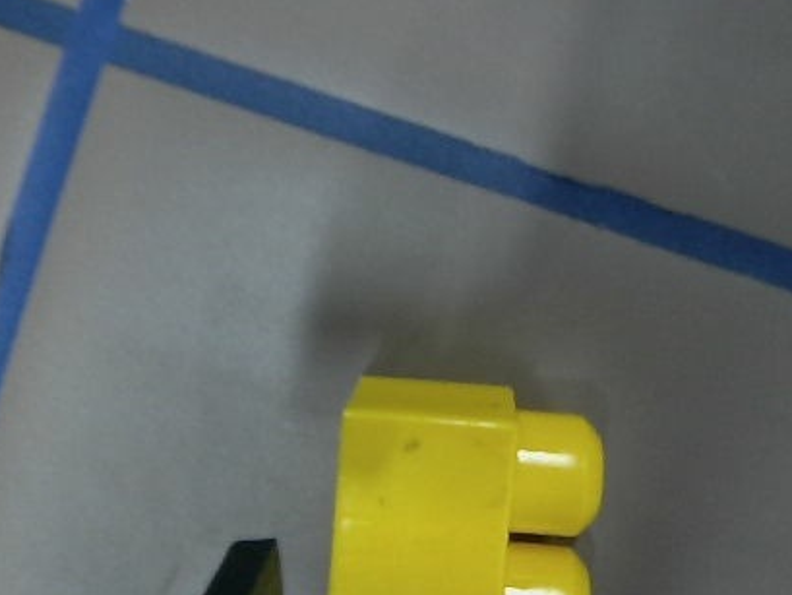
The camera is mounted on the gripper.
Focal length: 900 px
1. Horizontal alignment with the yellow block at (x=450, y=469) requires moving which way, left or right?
Left, I think.
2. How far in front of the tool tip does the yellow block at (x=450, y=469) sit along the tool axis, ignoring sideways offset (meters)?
Around 0.03 meters to go.
